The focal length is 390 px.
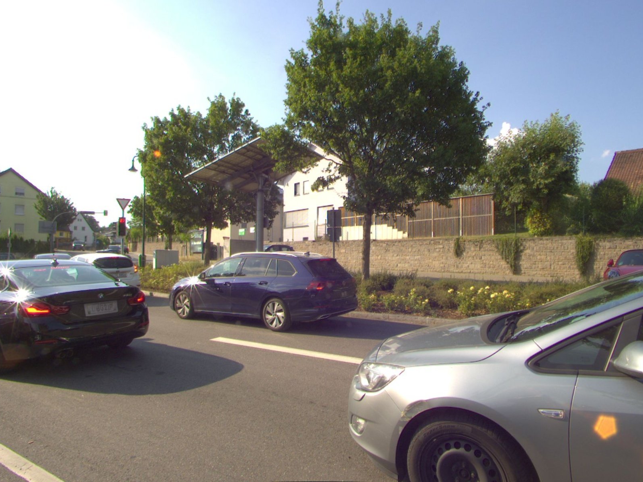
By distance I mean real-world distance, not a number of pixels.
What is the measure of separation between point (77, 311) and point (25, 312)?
0.61 meters

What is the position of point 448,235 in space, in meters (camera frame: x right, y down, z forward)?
(8.50, -0.35, 26.51)

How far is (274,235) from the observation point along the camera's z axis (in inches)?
2287

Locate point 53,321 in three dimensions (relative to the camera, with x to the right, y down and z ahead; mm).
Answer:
(-3236, 934, 4701)

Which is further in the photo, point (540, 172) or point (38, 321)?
point (540, 172)

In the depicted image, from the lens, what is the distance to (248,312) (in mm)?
7685

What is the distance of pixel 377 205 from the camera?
12362 mm

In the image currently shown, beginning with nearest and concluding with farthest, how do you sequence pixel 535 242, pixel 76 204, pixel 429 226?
pixel 535 242 → pixel 429 226 → pixel 76 204

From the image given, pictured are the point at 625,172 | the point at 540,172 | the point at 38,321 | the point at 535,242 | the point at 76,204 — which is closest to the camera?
the point at 38,321

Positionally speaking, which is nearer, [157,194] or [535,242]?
[157,194]

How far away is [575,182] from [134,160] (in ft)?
79.9

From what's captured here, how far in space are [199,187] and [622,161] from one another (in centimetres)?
3787

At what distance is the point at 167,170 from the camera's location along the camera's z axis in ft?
52.6

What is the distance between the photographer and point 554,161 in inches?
812

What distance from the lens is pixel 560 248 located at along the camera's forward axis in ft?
64.1

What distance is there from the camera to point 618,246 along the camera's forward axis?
58.6 ft

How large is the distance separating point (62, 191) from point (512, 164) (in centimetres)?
5856

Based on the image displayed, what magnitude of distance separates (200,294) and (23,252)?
5188 centimetres

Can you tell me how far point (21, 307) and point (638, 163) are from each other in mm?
44431

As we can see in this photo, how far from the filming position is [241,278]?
7960mm

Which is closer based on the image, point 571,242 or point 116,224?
point 571,242

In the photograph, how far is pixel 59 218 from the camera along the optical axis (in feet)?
174

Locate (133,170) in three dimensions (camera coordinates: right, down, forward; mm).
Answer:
(-10699, -3884, 22420)
